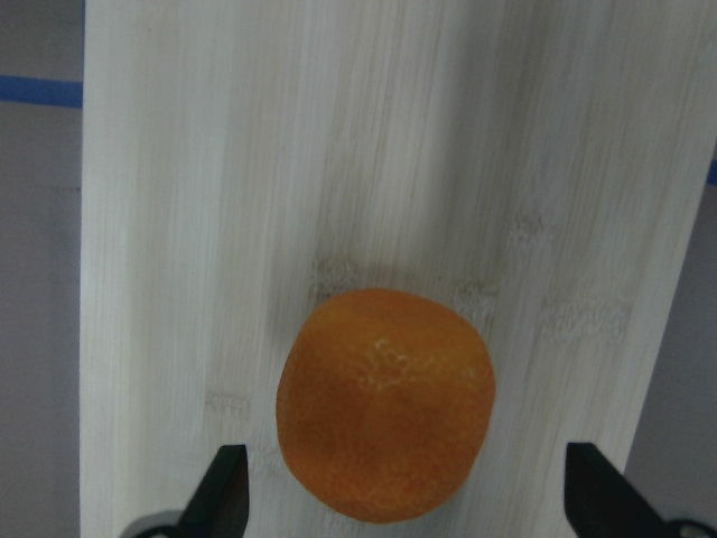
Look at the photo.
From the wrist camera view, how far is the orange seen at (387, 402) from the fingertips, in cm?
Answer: 2.7 cm
